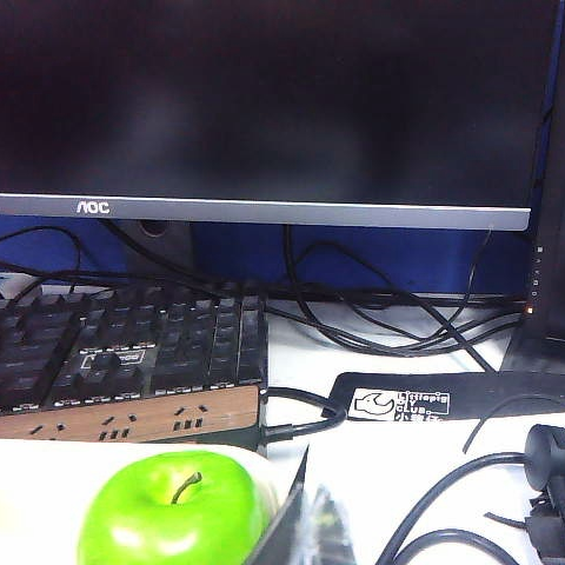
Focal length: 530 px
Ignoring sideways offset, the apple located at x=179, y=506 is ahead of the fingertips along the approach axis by 77 millimetres.
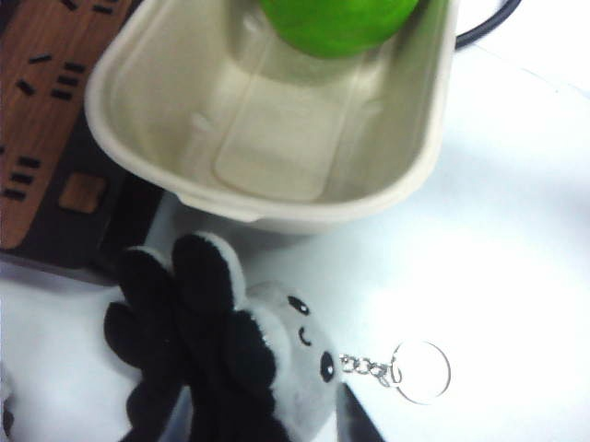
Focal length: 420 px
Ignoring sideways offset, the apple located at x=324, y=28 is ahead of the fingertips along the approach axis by 130 millimetres.
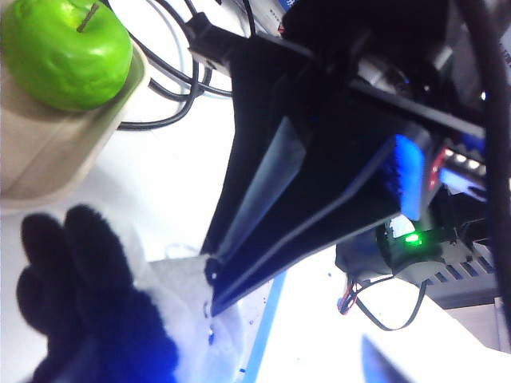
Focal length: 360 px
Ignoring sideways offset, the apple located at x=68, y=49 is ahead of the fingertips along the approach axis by 176 millimetres.
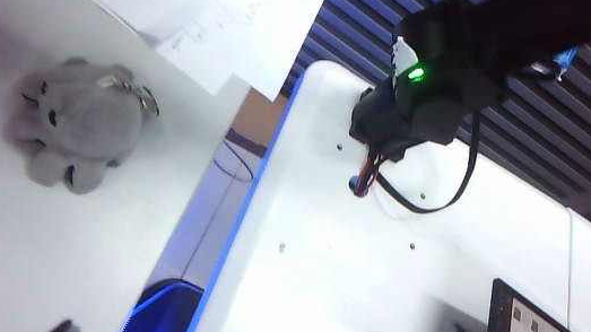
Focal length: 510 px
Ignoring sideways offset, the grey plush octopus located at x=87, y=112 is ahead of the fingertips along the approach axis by 202 millimetres.
